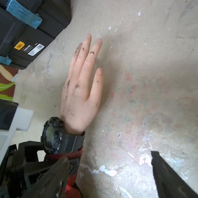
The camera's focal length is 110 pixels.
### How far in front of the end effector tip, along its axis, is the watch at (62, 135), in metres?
Roughly 0.069 metres ahead of the tips.

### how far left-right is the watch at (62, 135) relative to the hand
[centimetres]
Something like 7.6 centimetres left.

